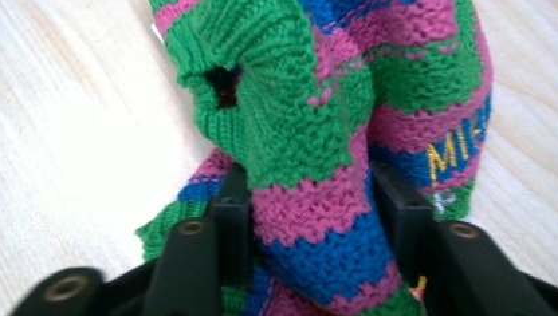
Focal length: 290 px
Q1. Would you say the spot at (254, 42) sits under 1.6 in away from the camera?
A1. no

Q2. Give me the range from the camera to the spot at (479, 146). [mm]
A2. 86 mm

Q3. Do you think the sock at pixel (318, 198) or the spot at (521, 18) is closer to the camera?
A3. the sock at pixel (318, 198)

